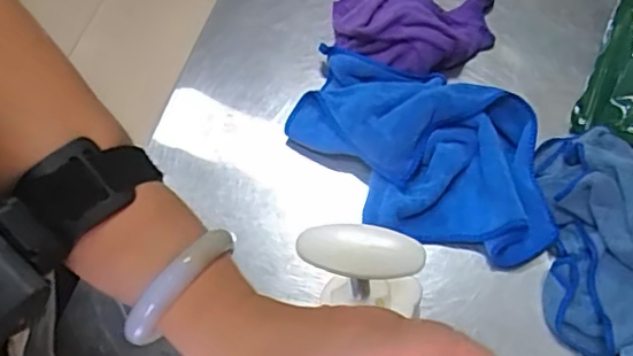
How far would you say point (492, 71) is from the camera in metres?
0.56

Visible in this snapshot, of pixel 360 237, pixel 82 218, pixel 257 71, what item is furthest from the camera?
pixel 257 71

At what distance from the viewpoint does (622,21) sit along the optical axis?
555 millimetres

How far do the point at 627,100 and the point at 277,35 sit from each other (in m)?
0.31

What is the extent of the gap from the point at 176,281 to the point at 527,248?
0.28 metres

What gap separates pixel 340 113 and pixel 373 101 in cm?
2.8

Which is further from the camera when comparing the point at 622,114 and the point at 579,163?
the point at 622,114

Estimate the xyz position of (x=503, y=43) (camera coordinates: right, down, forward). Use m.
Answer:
(0.166, -0.120, 0.562)

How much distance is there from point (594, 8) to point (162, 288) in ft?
1.54

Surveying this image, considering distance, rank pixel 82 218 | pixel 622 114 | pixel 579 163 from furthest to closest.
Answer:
pixel 622 114, pixel 579 163, pixel 82 218

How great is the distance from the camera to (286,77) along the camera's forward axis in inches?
22.36

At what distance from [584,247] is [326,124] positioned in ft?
0.73

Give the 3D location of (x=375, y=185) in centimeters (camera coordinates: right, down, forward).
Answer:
(4.8, 0.6, 51.3)

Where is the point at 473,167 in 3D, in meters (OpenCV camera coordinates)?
(0.123, -0.009, 0.490)

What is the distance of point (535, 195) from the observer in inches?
18.85

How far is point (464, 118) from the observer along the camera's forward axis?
1.633 feet

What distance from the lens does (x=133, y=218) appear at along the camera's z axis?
0.982 feet

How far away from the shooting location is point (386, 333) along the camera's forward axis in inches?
10.87

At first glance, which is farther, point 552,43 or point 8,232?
point 552,43

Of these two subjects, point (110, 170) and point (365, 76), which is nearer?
point (110, 170)

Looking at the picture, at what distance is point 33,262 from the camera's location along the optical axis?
293 mm

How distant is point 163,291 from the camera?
0.29 metres

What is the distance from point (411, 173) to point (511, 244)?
0.10 meters
